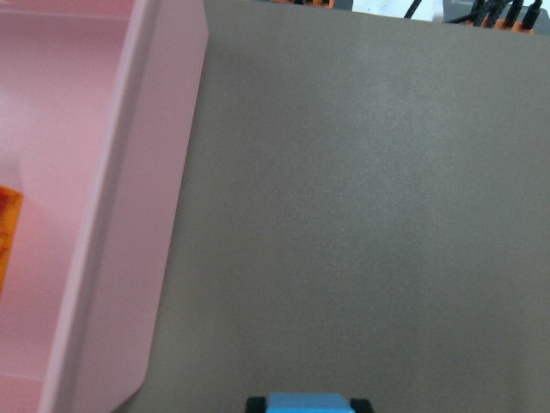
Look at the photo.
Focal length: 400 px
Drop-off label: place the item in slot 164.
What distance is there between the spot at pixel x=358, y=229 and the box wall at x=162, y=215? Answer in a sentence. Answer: In the real scene, the spot at pixel x=358, y=229 and the box wall at x=162, y=215 are separated by 110 mm, point to point.
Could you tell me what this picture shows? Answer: A pink container with something orange inside sits on a plain grey surface, with a blue and black part at the bottom edge and some dark cables at the top.
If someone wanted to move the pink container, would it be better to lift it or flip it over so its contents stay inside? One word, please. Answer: Lift
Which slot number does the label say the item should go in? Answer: Slot 164
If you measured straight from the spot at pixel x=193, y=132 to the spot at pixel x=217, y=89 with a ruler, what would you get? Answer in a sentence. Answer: Taking depth into account, the spot at pixel x=193, y=132 and the spot at pixel x=217, y=89 are 34 mm apart.
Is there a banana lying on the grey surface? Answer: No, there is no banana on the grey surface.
